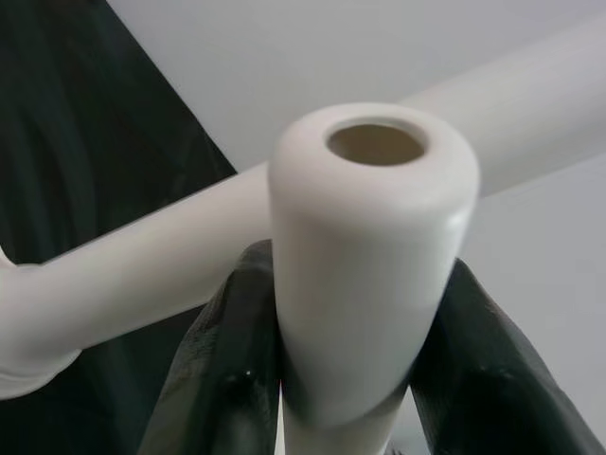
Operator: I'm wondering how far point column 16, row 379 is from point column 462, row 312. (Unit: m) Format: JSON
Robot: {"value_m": 0.170}
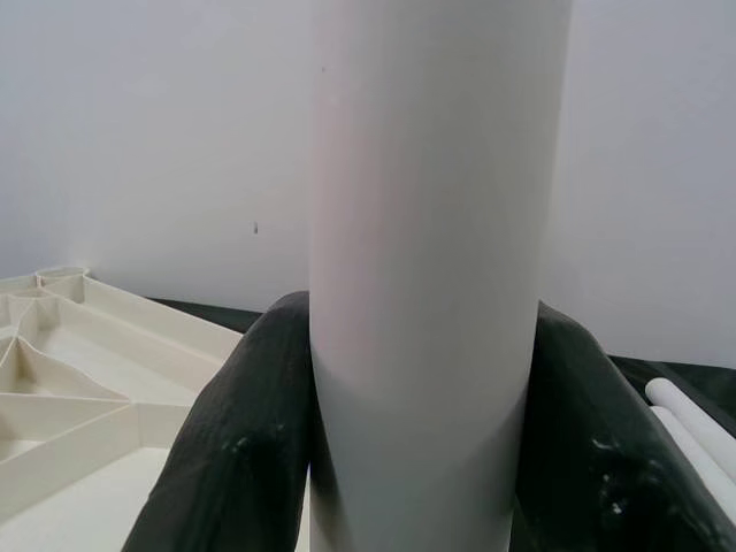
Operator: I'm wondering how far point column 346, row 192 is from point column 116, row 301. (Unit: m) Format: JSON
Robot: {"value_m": 0.478}
